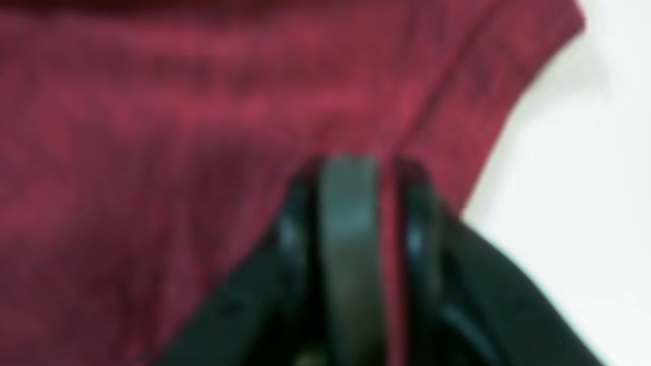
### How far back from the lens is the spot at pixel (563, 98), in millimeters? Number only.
150

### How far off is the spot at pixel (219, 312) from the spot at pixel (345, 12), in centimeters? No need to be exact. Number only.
8

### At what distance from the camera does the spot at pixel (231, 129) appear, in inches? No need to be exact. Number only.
5

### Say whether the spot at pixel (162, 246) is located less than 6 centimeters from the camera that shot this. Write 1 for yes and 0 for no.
0

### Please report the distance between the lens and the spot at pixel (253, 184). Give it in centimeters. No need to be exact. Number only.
13

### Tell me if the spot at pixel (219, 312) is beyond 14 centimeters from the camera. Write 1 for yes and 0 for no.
0

